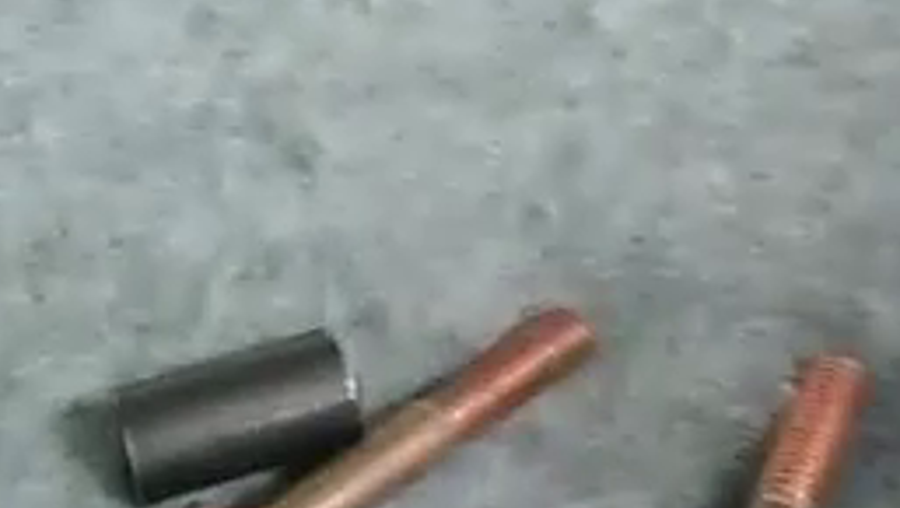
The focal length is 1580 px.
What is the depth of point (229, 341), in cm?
23.8
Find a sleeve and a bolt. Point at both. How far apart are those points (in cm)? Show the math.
Sleeve: at (239, 418), depth ≈ 21.6 cm
Bolt: at (372, 467), depth ≈ 21.6 cm
Difference across the image ≈ 1.9 cm
Depth difference = 21.6 − 21.6 = 0.0 cm
Distance = √(difference across the image² + depth difference²) = √(1.9² + 0.0²) = 1.9 cm
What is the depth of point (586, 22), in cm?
27.0
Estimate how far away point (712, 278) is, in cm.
24.0
